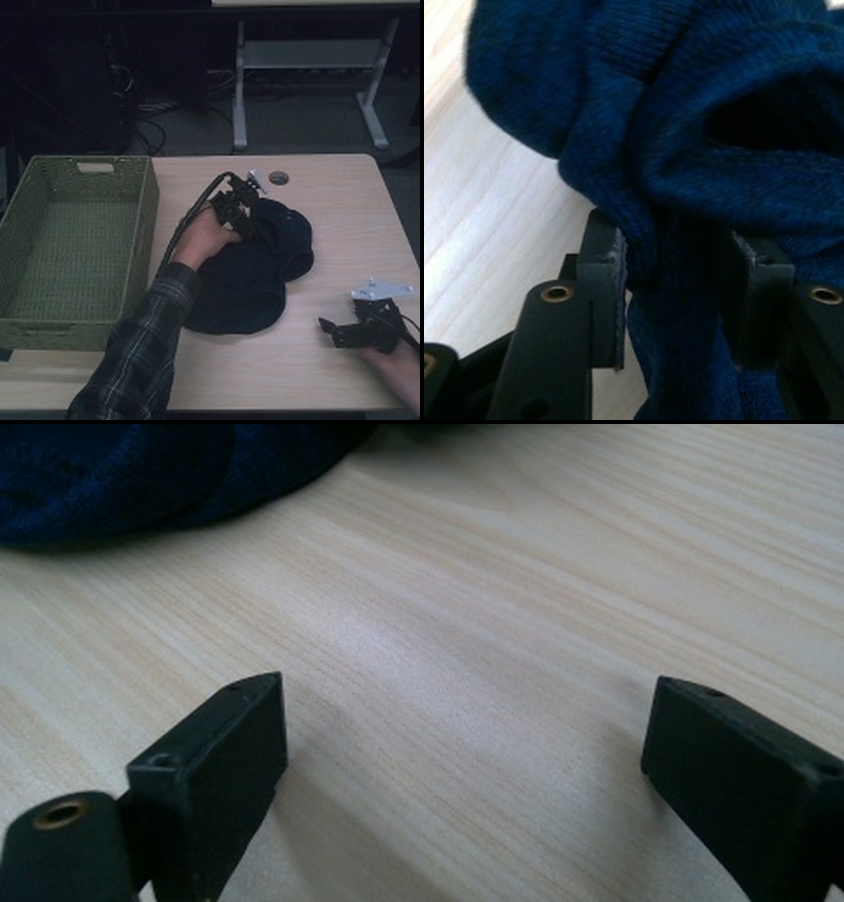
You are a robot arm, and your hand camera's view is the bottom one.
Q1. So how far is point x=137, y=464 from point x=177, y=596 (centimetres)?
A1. ~4 centimetres

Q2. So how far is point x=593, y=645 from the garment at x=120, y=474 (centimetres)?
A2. ~14 centimetres

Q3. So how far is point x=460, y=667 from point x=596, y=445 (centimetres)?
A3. ~11 centimetres

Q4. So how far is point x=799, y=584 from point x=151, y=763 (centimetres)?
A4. ~17 centimetres

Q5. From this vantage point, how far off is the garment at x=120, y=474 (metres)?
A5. Roughly 0.12 metres from the viewpoint.

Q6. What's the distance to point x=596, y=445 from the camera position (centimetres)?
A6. Maybe 16 centimetres.

